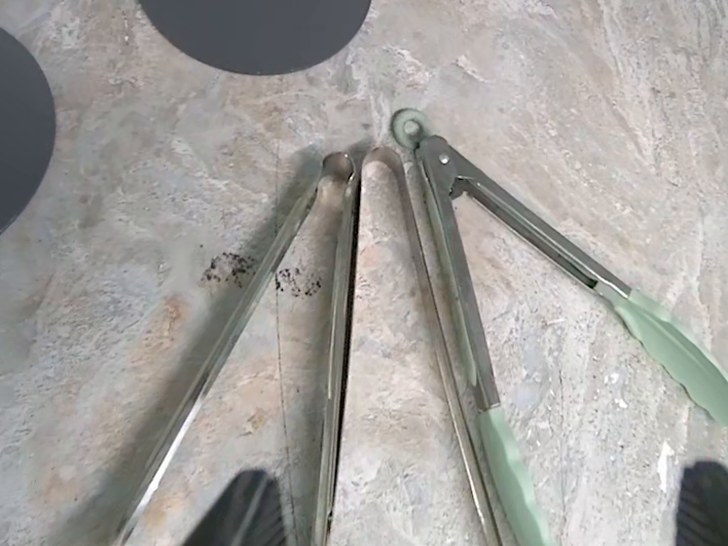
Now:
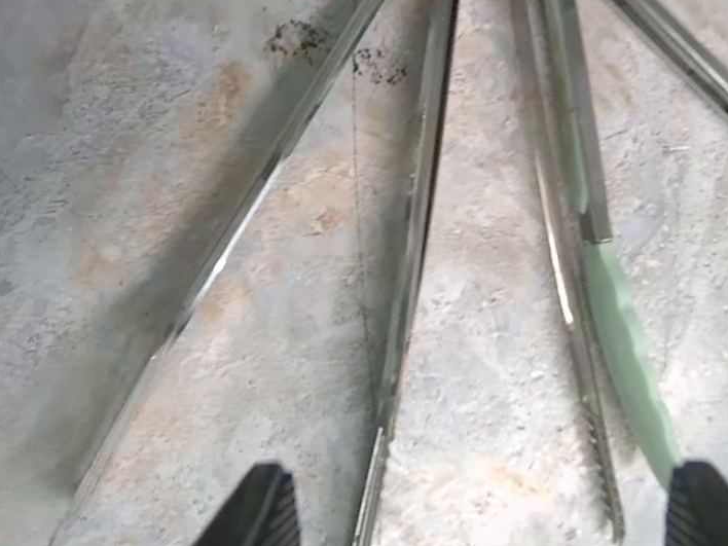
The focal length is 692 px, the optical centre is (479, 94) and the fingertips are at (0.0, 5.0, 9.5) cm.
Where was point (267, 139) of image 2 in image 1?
[203, 354]
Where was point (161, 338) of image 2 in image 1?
out of view
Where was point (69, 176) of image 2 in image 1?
[33, 407]
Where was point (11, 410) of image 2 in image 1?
out of view
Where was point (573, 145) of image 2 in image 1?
[460, 328]
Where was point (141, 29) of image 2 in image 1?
[98, 274]
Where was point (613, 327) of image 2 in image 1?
[506, 480]
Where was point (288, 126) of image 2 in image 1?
[220, 341]
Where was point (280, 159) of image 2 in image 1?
[214, 371]
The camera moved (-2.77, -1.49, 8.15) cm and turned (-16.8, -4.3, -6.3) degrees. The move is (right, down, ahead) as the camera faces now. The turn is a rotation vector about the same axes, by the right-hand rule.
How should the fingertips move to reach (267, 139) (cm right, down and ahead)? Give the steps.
Match in image 1: (203, 354)
Lens distortion: small, but non-square pixels can throw off triangulation
Depth ≈ 27.3 cm
Right of the camera ≈ -8.3 cm
Down from the camera ≈ 1.6 cm
Offset = (right, down, depth) - fingertips = (-8.3, 1.6, 27.3) - (0.0, 5.0, 9.5) = (-8.3, -3.4, 17.8) cm
Would closing now pinch that exact spot? no
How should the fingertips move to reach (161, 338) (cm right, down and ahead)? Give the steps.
Match in image 1: out of view, so can't triangulate
Depth ≈ 24.2 cm
Right of the camera ≈ -11.1 cm
Down from the camera ≈ 8.0 cm
Offset = (right, down, depth) - fingertips = (-11.1, 8.0, 24.2) - (0.0, 5.0, 9.5) = (-11.1, 3.0, 14.7) cm
Would closing now pinch that exact spot? no
